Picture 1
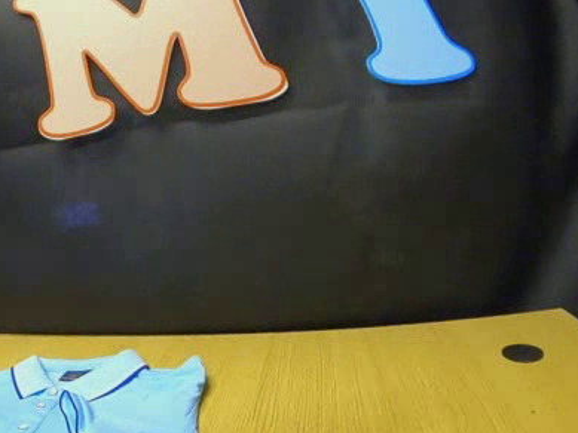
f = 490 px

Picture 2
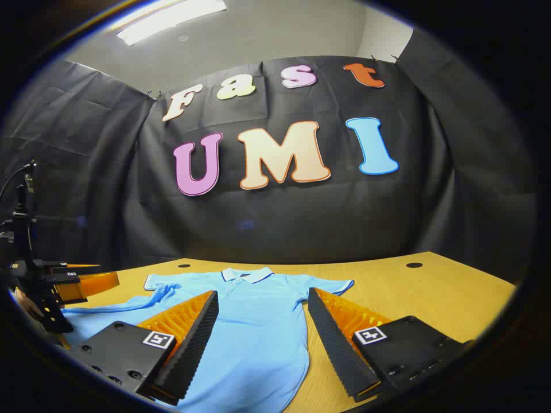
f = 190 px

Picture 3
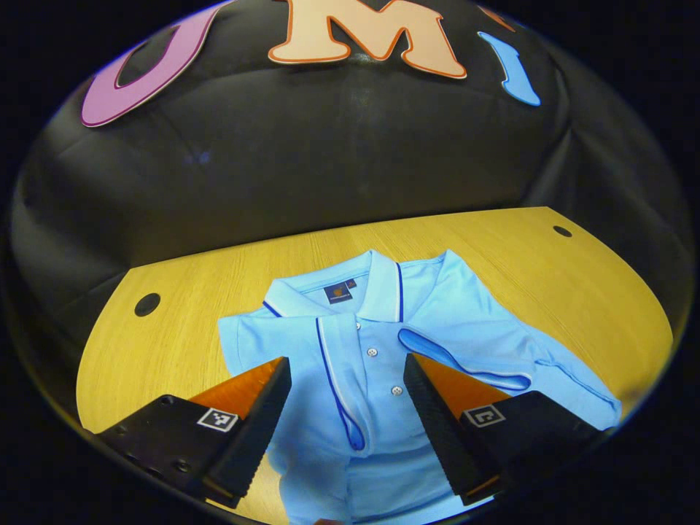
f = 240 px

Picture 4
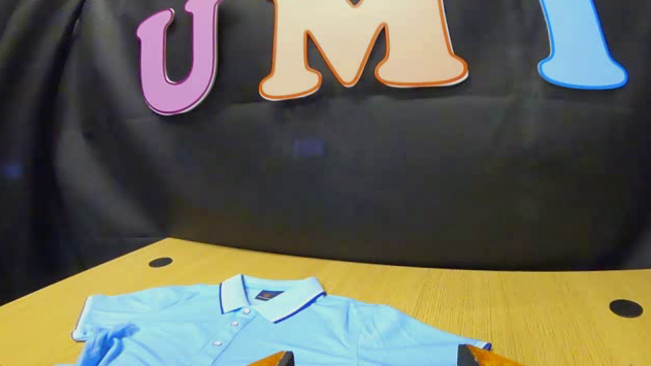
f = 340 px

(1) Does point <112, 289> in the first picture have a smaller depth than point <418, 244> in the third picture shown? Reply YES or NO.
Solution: NO
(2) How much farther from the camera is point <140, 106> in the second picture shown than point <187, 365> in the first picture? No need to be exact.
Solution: 30 cm
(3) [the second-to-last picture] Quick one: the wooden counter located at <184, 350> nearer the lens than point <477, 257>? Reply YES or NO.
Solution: YES
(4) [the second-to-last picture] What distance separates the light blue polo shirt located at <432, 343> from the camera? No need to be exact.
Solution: 18 cm
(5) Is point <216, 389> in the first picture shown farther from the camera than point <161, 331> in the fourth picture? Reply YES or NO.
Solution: YES
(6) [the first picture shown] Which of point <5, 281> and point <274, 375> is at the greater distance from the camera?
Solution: point <5, 281>
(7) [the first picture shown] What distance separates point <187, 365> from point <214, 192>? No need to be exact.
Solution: 28 cm
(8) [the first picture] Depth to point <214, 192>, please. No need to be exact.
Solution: 66 cm
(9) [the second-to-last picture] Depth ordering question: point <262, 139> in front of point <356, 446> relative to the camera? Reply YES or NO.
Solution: NO
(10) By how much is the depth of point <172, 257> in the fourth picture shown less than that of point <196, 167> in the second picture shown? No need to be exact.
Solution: 12 cm
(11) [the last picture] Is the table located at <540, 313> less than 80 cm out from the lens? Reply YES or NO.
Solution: YES
